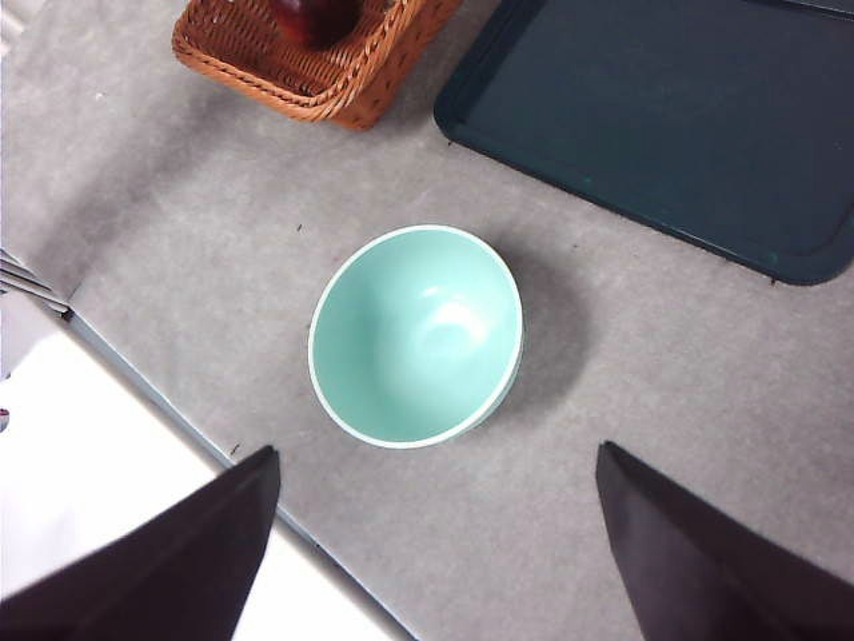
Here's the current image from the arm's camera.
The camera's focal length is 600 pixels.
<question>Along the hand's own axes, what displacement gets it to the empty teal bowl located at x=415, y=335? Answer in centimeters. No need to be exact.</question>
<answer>You'd move 1 cm left, 7 cm down and 24 cm forward.</answer>
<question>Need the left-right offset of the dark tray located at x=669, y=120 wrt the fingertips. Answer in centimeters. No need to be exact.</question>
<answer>Probably 13 cm right.</answer>
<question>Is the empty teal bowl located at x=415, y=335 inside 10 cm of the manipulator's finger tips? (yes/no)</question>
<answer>No</answer>
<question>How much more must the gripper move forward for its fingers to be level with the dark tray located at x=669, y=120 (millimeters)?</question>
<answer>Estimated 266 mm.</answer>
